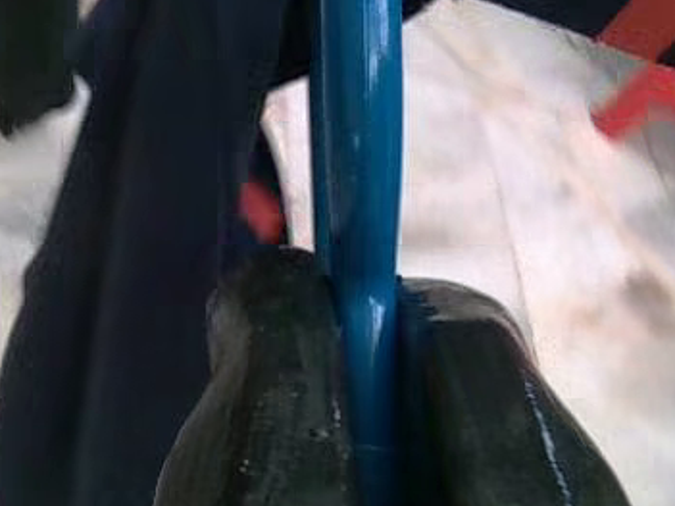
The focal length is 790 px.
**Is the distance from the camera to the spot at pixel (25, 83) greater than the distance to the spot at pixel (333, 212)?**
Yes

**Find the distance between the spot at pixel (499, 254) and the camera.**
109.3 cm

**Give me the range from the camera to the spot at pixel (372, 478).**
7.5 cm

